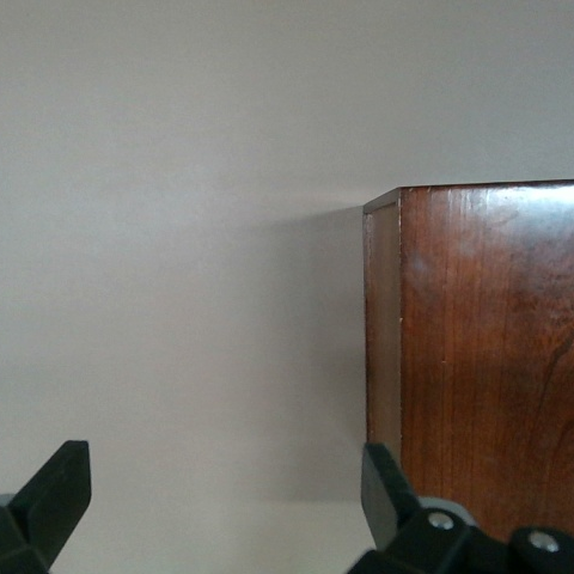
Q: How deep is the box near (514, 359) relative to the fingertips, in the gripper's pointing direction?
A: about 23.2 centimeters
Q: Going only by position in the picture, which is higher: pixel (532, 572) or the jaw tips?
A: the jaw tips
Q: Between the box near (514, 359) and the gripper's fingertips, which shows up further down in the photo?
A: the gripper's fingertips
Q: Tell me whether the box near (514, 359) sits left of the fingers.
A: no
